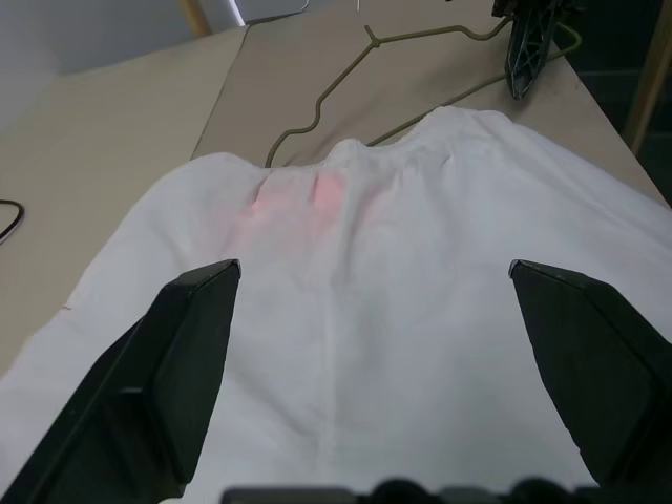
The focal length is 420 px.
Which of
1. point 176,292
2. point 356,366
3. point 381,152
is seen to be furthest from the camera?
point 381,152

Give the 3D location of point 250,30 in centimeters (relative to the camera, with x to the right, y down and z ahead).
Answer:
(-14.7, -38.9, 72.4)

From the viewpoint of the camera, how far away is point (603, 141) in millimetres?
319

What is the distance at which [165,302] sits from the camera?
2.98 inches

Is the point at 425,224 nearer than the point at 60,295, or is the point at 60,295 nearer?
the point at 425,224

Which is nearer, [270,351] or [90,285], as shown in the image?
[270,351]

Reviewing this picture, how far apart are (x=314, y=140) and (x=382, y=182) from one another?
13.9 cm

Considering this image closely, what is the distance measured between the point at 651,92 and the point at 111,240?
0.88 metres

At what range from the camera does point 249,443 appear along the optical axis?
0.23 metres

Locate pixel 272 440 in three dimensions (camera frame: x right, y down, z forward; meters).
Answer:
(-0.034, 0.102, 0.225)

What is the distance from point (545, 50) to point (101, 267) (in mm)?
421

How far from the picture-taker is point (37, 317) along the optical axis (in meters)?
0.38

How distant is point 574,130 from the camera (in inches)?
13.21

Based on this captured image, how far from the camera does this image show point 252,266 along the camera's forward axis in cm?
30.9

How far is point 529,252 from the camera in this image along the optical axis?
260 millimetres

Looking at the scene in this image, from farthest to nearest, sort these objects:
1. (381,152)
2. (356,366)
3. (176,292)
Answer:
(381,152) > (356,366) > (176,292)

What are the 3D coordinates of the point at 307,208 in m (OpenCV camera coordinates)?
(-0.021, -0.035, 0.327)

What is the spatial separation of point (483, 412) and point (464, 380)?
18 millimetres

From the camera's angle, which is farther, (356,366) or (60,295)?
(60,295)

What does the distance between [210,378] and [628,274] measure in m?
0.25

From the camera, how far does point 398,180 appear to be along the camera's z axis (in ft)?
1.04

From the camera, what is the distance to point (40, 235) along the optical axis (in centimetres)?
46.4

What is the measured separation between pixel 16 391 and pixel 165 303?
1.113ft
